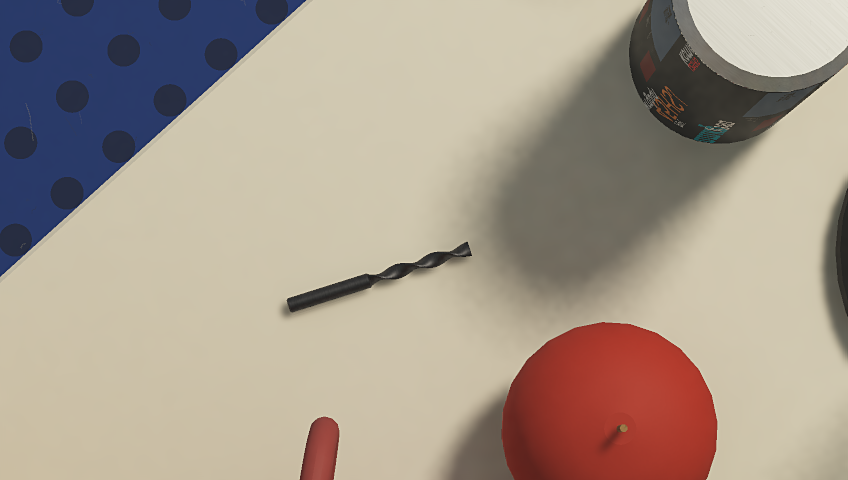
**Question:** What is the depth value of the point at 673,68? (in m)
**Answer:** Its depth is about 0.714 m.

**Question:** How far does the point at 237,106 lie from the point of view of this shot? (in m)
**Answer:** It's roughly 0.791 m from the lens.

**Question:** depth from camera for the point at 315,478
(in m)
**Answer:** Roughly 0.687 m from the viewpoint.

**Question:** what is distance of the point at 150,200 to the camera
(in m)
**Answer:** Somewhere near 0.786 m.

**Question:** Can you estimate how far the point at 673,68 is from the point at 150,200? (in m)
**Answer:** approx 0.202 m

